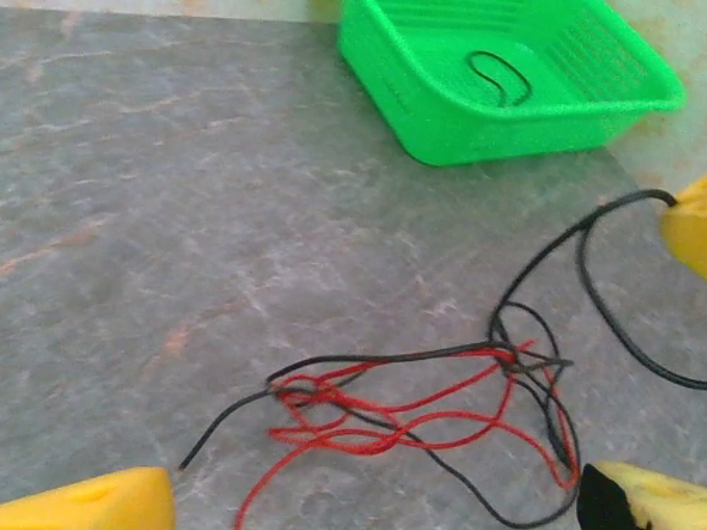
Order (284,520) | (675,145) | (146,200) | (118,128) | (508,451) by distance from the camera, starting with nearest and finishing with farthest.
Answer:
(284,520), (508,451), (146,200), (118,128), (675,145)

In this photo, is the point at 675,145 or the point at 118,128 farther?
the point at 675,145

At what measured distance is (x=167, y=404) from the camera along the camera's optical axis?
1.057 feet

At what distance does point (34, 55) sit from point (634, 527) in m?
0.521

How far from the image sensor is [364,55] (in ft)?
1.753

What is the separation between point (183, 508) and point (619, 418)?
0.331m

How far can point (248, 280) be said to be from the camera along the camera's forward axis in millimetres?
391

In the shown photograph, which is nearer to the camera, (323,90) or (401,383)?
(401,383)

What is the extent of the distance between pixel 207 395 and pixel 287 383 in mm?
51

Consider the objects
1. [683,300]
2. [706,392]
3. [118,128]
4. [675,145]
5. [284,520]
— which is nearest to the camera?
[284,520]

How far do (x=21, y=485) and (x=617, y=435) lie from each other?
1.308 feet

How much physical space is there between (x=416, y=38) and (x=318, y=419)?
0.487m

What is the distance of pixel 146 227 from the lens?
39.0 cm

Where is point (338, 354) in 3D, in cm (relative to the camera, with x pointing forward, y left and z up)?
(37.9, 1.1, -6.2)

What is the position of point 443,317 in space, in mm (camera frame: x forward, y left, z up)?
(430, -70, -41)

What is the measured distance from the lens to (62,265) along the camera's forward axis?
353 millimetres

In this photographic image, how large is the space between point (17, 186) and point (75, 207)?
3.9cm

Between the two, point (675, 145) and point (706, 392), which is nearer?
point (706, 392)

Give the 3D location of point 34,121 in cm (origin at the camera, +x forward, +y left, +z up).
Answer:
(41.3, 23.4, 10.5)

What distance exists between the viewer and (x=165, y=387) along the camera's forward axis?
327 mm

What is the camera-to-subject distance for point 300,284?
1.326ft

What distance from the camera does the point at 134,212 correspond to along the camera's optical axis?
1.291 ft

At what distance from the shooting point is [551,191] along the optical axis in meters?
0.579
